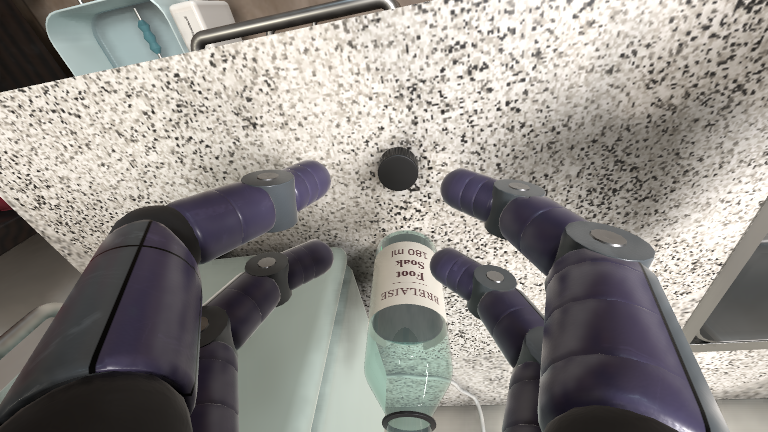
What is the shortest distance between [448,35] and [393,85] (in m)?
0.046

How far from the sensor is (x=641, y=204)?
0.839 ft

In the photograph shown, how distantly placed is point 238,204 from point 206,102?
0.173 meters

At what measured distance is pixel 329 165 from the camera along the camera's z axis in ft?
0.817

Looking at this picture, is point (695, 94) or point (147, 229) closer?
point (147, 229)

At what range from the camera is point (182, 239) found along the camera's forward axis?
0.083m

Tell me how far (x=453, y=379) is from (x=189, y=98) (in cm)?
46.4

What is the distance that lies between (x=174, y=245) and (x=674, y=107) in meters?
0.301

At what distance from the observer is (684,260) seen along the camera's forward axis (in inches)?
11.36

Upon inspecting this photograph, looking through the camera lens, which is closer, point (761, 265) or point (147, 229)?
point (147, 229)

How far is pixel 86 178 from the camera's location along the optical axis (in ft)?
0.881

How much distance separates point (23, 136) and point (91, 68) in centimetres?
96.9

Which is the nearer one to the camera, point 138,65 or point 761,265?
point 138,65

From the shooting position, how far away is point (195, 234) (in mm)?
87

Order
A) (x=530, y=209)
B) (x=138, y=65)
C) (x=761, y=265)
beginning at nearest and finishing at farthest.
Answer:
(x=530, y=209)
(x=138, y=65)
(x=761, y=265)

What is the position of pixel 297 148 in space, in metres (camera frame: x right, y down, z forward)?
(-0.070, -0.055, 0.242)

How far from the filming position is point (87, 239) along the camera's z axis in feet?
1.024

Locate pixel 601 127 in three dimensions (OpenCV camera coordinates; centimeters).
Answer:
(16.0, -6.5, 22.0)

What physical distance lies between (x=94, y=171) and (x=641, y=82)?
43.7 centimetres

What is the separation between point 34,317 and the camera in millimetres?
213

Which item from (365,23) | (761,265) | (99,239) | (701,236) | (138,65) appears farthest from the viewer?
(761,265)

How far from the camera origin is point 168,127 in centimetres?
23.7

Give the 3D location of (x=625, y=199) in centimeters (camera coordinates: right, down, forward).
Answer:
(20.5, -1.4, 25.4)
